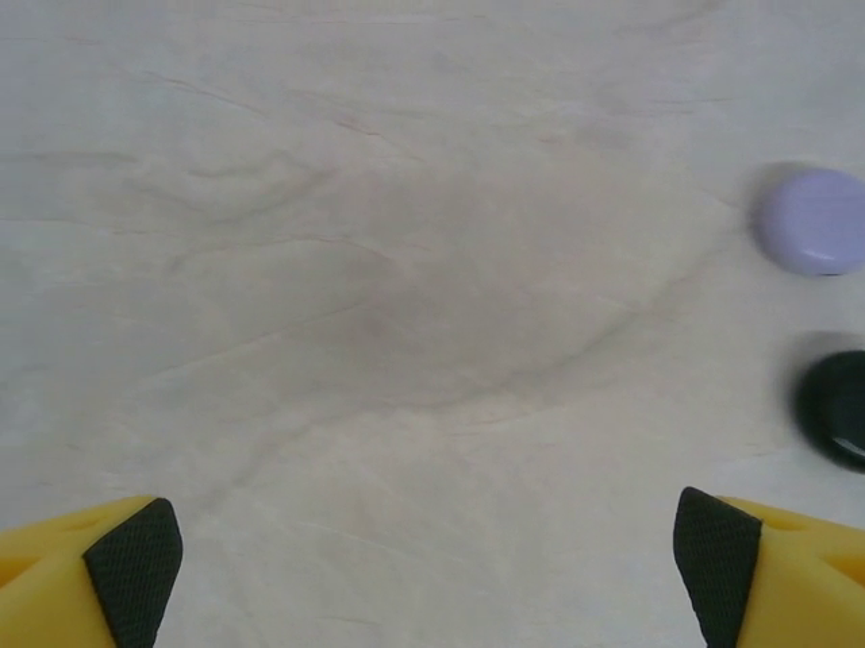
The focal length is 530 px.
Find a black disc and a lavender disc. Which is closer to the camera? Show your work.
Black disc: at (837, 408), depth ≈ 20.6 cm
Lavender disc: at (812, 222), depth ≈ 22.7 cm
Depths: 20.6 < 22.7
Closer to the camera: black disc
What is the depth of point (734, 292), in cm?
23.8
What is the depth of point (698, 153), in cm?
25.8
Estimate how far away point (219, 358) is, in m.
0.232
